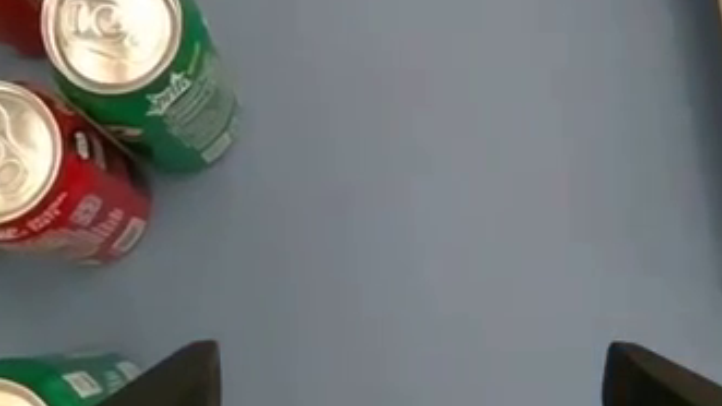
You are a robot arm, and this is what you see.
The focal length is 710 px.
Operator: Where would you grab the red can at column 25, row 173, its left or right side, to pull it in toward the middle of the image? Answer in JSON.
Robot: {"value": "right"}
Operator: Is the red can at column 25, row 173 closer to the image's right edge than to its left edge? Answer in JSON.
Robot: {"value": "no"}
